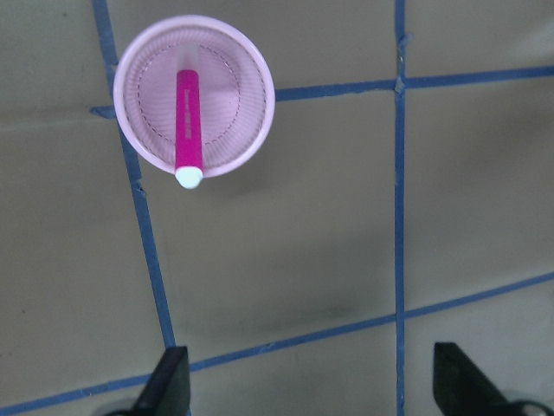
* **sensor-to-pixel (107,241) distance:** 34 centimeters.
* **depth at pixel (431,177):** 40 centimeters.
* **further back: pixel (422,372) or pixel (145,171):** Pixel (422,372).
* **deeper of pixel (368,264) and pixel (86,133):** Pixel (368,264).
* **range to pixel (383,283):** 42 centimeters.
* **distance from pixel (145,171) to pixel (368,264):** 23 centimeters.
